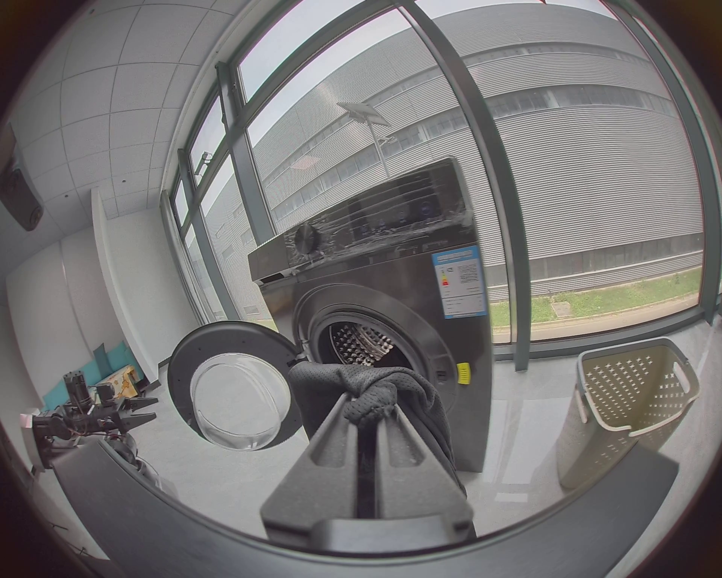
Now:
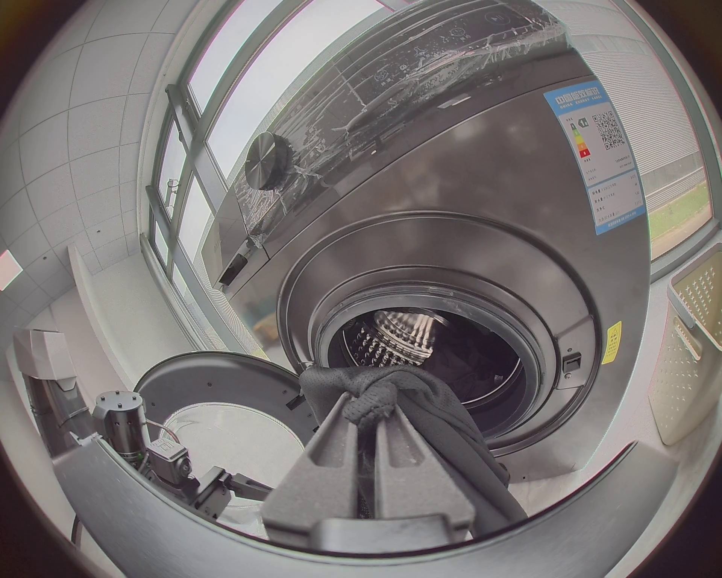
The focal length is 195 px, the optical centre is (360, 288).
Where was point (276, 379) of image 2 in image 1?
[284, 346]
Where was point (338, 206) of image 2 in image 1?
[339, 274]
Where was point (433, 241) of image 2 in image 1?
[373, 301]
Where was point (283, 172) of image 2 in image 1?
[315, 249]
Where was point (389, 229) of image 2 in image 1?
[356, 290]
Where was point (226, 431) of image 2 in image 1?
[245, 372]
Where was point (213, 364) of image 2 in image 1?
[248, 330]
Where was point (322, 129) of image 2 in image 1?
[336, 240]
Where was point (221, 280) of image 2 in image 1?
[262, 280]
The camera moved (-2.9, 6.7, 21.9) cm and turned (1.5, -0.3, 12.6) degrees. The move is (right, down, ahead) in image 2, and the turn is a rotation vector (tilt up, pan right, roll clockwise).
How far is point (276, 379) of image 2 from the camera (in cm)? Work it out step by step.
In image 1: (284, 346)
Lens distortion: too large to triangulate
Depth by eye ≈ 29.8 cm
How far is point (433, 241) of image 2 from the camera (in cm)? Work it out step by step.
In image 1: (373, 301)
Lens distortion: small
With the camera's turn undone = (373, 301) rotated by (-1.5, 0.3, -12.6) degrees = (377, 303)
Shift in y = 303 − 241 = 62 px
Pixels from centre = 303 − 288 = 15 px
Depth = (focal length × move down − pixels from centre × move ahead) ÷ shift = (195 × 6.7 − 15 × 21.9) ÷ 62 = (1306.5 − 328.5) ÷ 62 = 978 ÷ 62 = 15.8 cm
